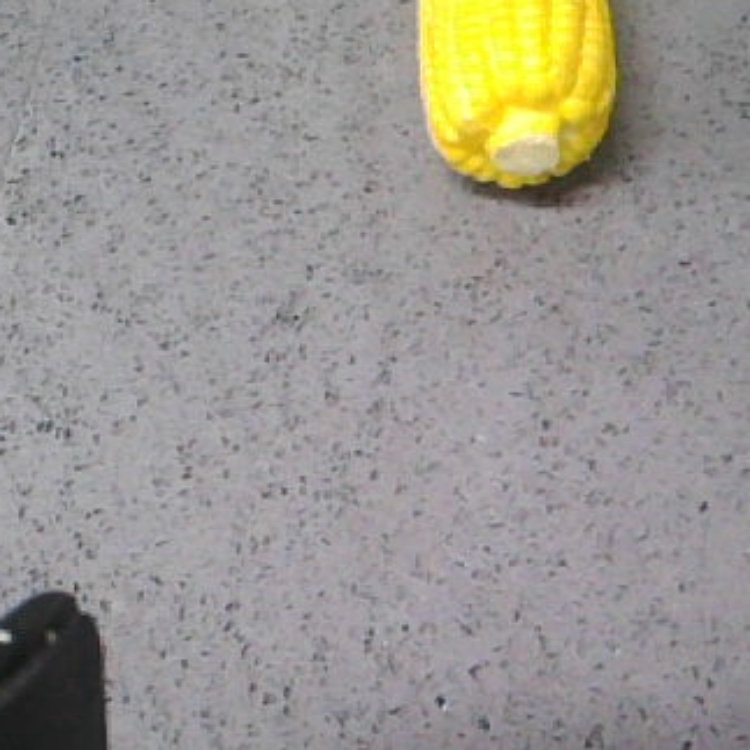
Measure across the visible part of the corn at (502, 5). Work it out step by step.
Physical span: about 5.0 cm
Endpoints: (419, 5), (607, 5)
Span in the image = 607 - 419 = 188 px
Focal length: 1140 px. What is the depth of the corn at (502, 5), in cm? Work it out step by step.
Depth = focal length * physical span / span in the image = 1140 * 5.0 / 188 = 30.3 cm
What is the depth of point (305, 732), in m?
0.24
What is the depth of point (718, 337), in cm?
28.7
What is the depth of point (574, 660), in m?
0.25
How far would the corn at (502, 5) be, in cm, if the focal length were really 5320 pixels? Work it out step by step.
Depth = focal length * physical span / span in the image = 5320 * 5.0 / 188 = 141.5 cm
